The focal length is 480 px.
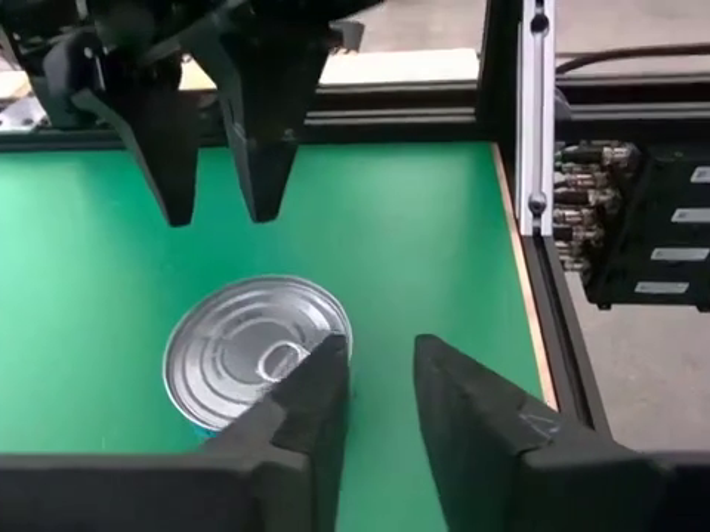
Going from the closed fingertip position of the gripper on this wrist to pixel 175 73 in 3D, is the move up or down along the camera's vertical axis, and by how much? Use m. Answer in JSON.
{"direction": "up", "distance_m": 0.122}

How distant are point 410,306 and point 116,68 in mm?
189

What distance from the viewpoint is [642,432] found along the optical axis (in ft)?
3.41

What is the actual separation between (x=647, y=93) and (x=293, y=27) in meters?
0.33

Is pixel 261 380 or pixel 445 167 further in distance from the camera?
pixel 445 167

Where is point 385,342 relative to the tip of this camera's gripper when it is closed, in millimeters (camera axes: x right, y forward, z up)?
(9, 138, -19)

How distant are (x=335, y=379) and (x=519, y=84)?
0.936ft

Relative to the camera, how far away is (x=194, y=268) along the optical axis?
0.967 ft

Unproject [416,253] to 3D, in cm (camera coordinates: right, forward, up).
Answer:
(3.7, 29.2, 0.8)

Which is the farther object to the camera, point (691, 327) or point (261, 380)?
point (691, 327)

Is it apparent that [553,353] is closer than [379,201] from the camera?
Yes

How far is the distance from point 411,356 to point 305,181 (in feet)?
0.55

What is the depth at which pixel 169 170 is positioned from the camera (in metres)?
0.24

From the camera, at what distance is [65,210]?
0.35m

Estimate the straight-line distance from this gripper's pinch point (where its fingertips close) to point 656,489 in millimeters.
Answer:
75

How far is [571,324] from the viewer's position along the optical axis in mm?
250

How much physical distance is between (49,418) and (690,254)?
48.7 cm

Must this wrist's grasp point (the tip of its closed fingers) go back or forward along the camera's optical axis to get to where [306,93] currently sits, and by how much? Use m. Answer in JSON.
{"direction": "forward", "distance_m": 0.085}

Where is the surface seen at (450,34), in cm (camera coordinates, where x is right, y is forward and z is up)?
(48.8, 248.4, 119.2)

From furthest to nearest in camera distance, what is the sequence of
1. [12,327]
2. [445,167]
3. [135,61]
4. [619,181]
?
[619,181] → [445,167] → [12,327] → [135,61]

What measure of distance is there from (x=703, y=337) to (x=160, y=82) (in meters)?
1.39

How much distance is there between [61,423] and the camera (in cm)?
22.5

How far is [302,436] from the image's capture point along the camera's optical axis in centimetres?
6.1

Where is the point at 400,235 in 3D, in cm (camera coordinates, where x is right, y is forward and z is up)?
(2.8, 30.5, 1.9)

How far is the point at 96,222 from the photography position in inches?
13.20

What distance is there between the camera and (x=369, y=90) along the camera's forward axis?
407 mm

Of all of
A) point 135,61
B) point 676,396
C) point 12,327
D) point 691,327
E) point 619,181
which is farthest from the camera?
point 691,327
